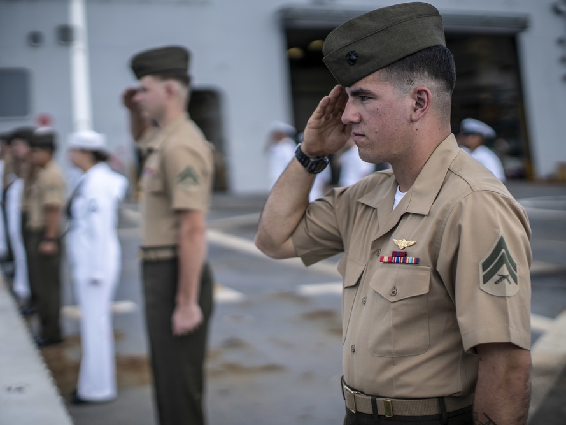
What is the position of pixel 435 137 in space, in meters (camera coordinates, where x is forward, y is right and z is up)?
(1.68, 0.42, 0.21)

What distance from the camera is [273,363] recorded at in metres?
4.74

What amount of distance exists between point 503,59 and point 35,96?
1431cm

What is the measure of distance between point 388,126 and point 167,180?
5.37 ft

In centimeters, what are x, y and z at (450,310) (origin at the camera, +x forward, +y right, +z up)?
(154, 42, -25)

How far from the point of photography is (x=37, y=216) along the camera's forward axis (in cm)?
635

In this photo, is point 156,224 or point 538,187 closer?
point 156,224

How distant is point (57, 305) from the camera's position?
5685 mm

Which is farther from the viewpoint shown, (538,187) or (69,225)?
(538,187)

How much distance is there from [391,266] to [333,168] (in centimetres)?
1884

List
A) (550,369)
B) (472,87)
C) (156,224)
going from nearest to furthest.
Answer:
1. (156,224)
2. (550,369)
3. (472,87)

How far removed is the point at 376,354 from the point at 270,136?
13.7 meters

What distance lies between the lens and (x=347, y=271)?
6.00 ft

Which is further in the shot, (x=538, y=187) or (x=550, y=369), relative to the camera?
(x=538, y=187)

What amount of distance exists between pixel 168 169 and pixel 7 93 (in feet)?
37.0

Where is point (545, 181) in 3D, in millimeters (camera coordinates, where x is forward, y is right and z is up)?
(18636, 8000, 952)

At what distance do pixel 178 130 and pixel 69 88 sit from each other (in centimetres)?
1143

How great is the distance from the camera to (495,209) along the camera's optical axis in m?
1.43

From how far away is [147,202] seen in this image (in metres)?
3.12

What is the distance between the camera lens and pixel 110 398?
4180mm

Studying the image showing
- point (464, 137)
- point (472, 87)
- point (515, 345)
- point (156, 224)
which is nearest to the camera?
point (515, 345)

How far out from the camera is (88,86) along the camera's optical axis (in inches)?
541

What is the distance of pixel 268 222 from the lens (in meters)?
2.07
